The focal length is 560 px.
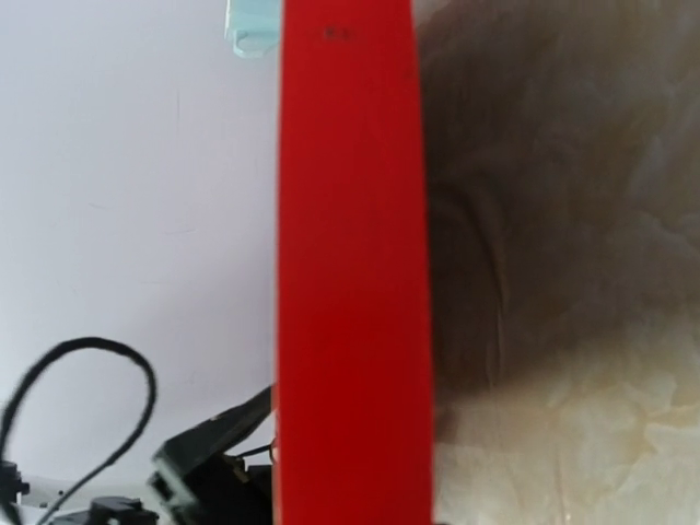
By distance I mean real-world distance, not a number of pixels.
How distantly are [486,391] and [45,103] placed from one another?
2.645 feet

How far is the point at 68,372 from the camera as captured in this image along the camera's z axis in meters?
0.807

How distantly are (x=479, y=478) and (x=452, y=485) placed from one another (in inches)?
1.32

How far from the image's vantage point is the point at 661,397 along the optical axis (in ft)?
0.538

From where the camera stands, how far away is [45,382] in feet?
2.613

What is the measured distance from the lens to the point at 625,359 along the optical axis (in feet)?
0.595

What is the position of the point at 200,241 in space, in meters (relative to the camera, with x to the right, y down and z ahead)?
(-0.225, -0.034, 0.858)

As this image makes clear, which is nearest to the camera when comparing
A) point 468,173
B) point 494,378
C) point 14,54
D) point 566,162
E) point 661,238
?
point 661,238

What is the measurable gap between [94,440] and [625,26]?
34.99 inches

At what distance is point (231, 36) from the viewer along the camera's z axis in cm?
72.9

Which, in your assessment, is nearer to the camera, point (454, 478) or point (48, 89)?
point (454, 478)

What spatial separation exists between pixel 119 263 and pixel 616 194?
77.7cm

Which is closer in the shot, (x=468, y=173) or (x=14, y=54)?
(x=468, y=173)

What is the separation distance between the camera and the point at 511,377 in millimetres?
251

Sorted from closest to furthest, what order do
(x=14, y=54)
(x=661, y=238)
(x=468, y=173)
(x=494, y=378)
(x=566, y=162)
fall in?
1. (x=661, y=238)
2. (x=566, y=162)
3. (x=494, y=378)
4. (x=468, y=173)
5. (x=14, y=54)

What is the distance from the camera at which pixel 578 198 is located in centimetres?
20.9

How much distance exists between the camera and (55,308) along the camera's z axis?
31.48 inches

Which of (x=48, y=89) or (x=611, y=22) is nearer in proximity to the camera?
(x=611, y=22)

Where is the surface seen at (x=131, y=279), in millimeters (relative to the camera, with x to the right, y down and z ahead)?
(-329, 25, 831)

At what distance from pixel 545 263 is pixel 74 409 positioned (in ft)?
2.640

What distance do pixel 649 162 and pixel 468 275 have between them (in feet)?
0.440

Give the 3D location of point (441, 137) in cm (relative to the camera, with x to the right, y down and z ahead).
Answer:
(5.9, -7.6, 33.1)

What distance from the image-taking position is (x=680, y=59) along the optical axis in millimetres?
157
